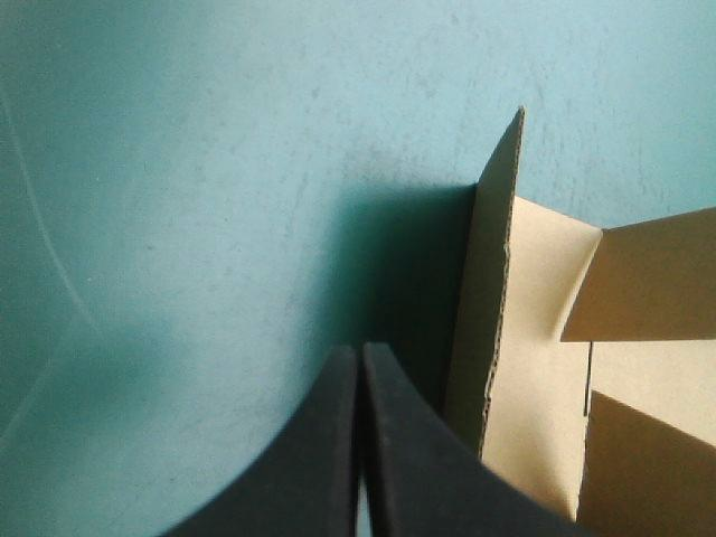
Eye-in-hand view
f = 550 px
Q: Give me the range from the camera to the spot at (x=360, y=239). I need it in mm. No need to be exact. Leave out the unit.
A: 293
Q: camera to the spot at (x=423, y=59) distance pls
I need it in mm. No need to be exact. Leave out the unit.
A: 329
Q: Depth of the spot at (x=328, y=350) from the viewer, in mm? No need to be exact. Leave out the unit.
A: 276
